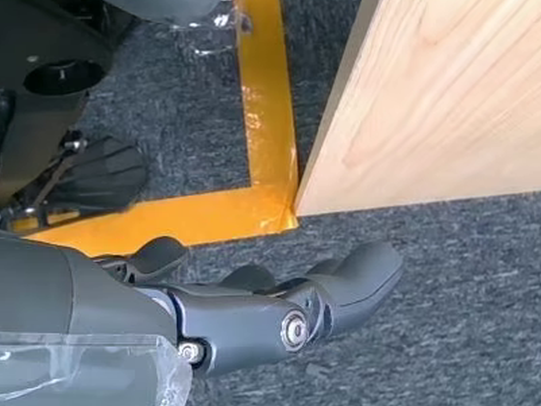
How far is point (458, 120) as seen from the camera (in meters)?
0.362

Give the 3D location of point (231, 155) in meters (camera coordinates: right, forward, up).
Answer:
(-0.049, 0.715, 0.059)

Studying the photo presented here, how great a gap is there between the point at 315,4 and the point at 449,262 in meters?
0.365

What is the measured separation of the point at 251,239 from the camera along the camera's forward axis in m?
0.702

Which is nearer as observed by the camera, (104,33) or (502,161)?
(104,33)

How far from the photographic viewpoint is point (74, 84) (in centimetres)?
36.8

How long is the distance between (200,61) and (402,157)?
37.6 cm

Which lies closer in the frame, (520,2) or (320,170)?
(520,2)

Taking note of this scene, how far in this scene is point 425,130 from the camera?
0.373 m

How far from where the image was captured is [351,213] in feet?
2.322

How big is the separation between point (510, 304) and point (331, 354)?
21.9 centimetres

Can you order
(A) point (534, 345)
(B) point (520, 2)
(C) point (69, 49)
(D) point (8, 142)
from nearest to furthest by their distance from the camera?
1. (B) point (520, 2)
2. (C) point (69, 49)
3. (D) point (8, 142)
4. (A) point (534, 345)

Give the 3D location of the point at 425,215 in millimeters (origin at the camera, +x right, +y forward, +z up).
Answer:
(186, 711, -14)

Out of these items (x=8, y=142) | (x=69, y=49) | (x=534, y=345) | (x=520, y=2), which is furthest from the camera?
(x=534, y=345)

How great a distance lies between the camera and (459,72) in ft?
0.909

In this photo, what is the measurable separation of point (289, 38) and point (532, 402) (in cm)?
52.0

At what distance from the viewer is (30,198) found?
0.633 m

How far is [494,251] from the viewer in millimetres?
708

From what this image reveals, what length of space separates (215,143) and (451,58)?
480 mm

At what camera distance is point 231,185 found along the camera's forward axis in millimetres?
710

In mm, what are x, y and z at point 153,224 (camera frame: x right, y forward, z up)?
(-143, 701, -26)

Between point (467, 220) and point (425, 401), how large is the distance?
0.216 metres

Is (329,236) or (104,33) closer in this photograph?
(104,33)
